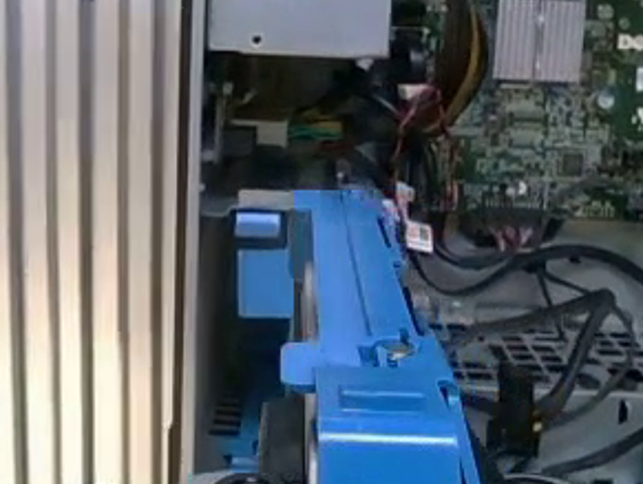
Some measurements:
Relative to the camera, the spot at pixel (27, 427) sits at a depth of 0.51 meters.
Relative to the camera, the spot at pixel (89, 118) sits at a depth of 0.47 meters.
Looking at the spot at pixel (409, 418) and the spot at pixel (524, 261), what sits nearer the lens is the spot at pixel (409, 418).
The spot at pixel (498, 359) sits 0.44 meters from the camera.
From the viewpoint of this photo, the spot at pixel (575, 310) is 0.48 meters away.
